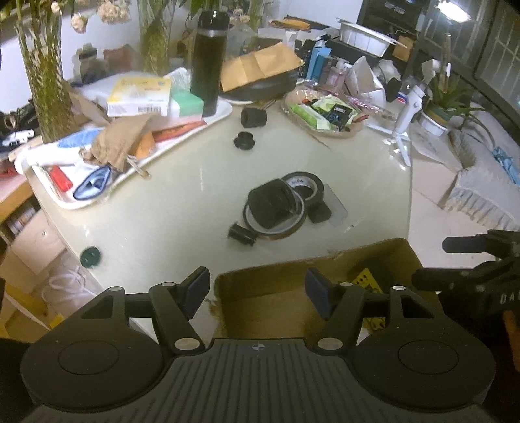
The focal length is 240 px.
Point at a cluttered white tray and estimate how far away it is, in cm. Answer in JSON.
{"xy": [97, 156], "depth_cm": 28.2}
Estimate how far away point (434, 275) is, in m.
0.147
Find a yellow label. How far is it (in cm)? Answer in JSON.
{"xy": [367, 280], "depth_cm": 25.3}
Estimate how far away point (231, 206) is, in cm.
35.5
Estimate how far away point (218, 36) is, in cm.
36.9
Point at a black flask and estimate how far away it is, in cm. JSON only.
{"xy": [208, 61], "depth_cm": 40.8}
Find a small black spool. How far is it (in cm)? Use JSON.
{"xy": [242, 234], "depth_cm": 30.1}
